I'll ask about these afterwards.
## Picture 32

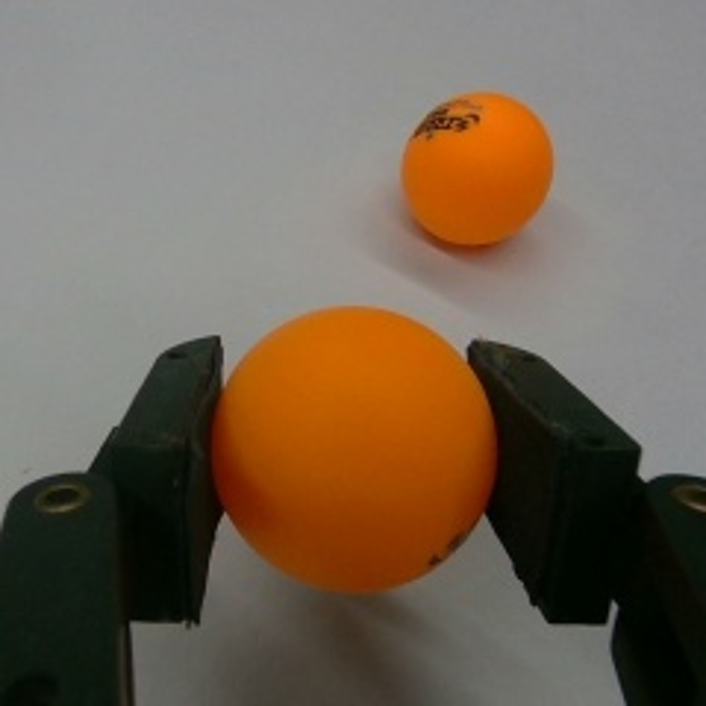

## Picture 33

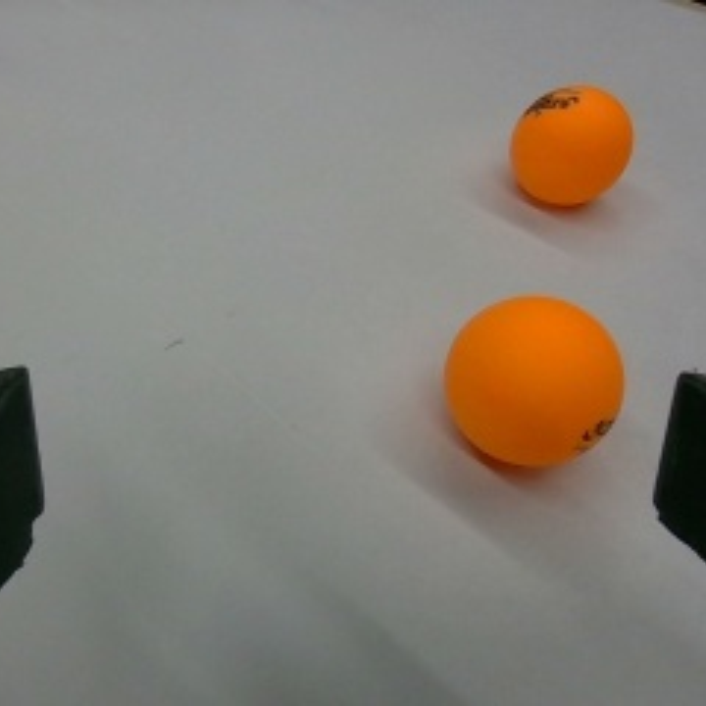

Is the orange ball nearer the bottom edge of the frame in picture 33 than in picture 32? yes
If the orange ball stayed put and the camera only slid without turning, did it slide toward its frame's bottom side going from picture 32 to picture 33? no
